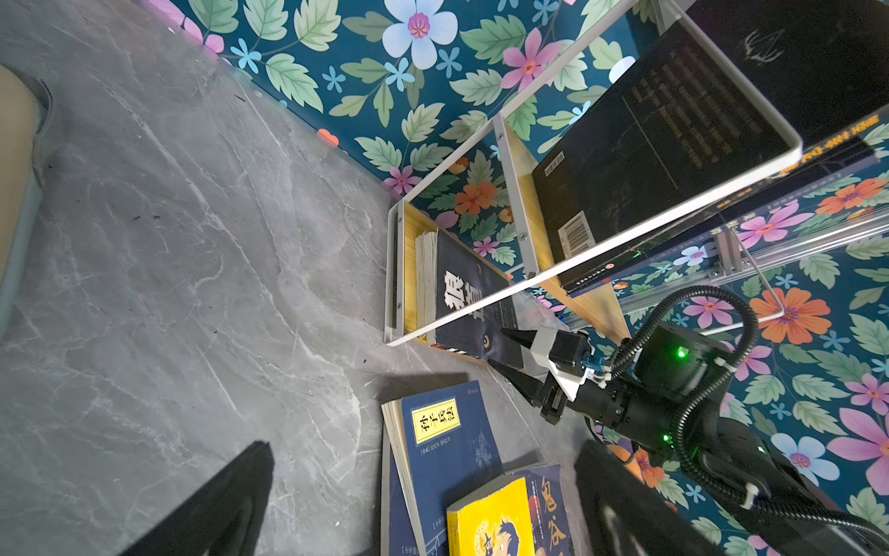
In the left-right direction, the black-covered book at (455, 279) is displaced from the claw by 4.3 cm to the right.
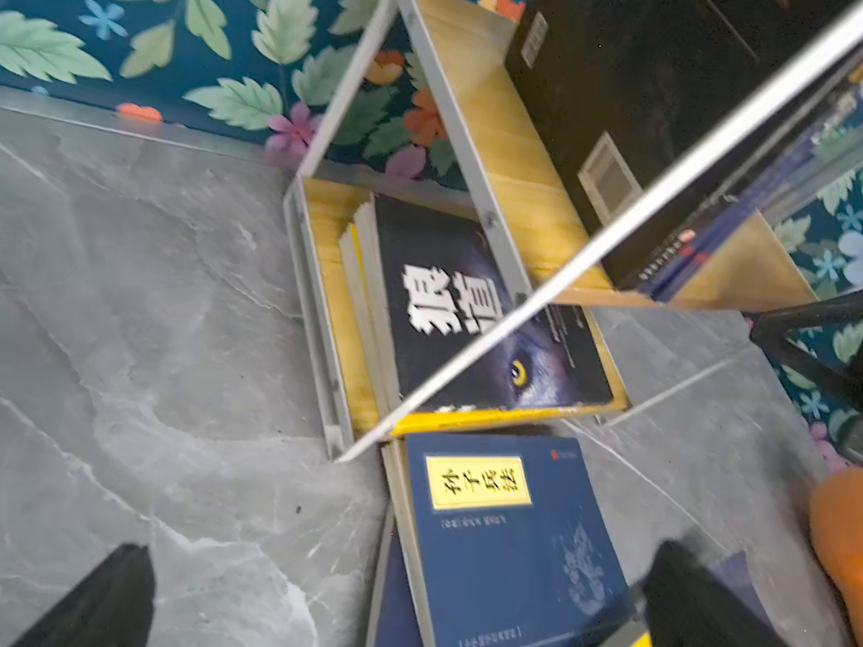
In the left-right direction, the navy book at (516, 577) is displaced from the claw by 7.6 cm to the right.
